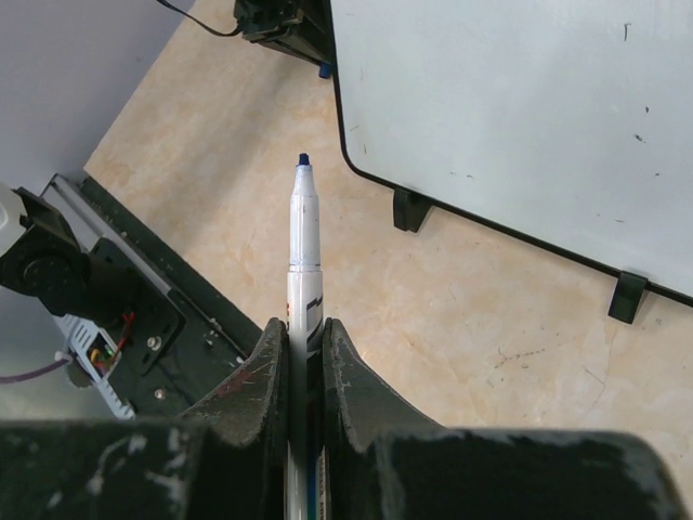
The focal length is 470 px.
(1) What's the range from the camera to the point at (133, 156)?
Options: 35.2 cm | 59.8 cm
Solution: 59.8 cm
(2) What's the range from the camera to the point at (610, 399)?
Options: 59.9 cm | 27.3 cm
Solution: 27.3 cm
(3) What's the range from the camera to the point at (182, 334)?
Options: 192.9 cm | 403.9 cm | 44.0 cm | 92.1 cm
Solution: 44.0 cm
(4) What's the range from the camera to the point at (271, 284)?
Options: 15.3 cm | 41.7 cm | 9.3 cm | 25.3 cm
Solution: 41.7 cm
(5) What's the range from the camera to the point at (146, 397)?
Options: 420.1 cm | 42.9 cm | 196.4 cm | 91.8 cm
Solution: 42.9 cm
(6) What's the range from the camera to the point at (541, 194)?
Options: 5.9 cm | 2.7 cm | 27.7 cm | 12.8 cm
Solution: 27.7 cm
